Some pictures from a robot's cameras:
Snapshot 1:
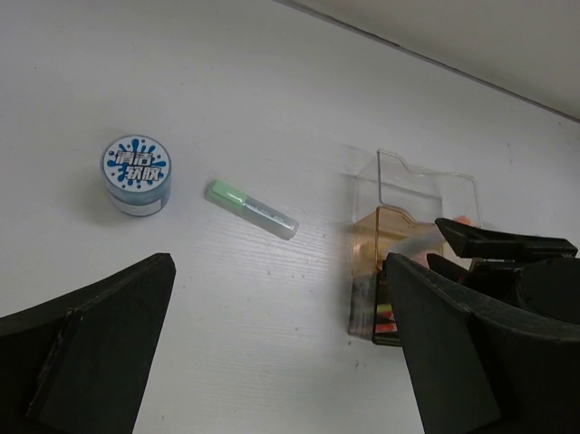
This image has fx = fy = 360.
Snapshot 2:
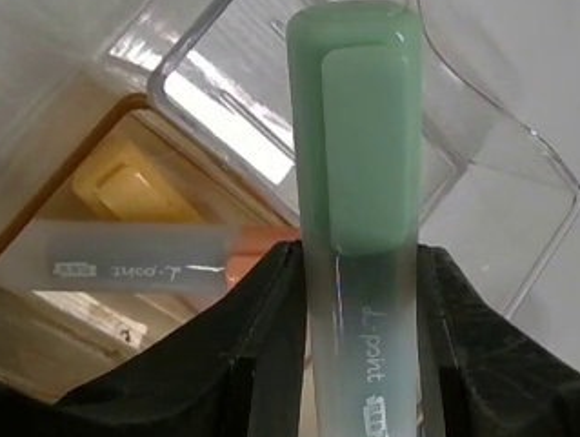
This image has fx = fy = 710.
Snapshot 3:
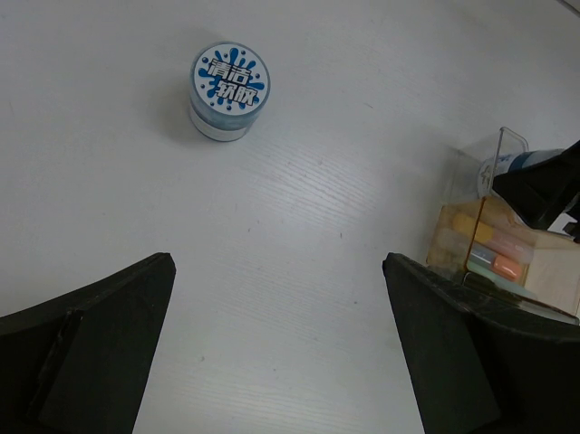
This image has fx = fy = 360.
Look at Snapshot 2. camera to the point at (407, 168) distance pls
Roughly 4.9 inches.

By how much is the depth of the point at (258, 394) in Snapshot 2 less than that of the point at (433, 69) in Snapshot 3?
13.0 inches.

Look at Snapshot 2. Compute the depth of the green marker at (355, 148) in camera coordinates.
Roughly 4.8 inches.

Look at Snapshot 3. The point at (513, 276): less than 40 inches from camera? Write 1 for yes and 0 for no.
1

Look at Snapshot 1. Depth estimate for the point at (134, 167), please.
Roughly 13.1 inches.

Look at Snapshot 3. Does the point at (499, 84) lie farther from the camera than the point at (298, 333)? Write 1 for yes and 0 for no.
1

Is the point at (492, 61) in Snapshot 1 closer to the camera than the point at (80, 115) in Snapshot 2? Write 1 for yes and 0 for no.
0

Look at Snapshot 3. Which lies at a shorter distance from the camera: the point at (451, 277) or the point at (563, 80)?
The point at (451, 277).

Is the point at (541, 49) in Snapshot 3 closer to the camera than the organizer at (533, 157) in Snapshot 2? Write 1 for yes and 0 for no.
0

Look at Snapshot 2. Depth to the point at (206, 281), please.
Roughly 8.9 inches.

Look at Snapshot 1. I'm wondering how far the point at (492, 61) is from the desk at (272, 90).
Roughly 17.1 inches.

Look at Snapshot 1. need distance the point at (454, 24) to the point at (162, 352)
Roughly 25.6 inches.

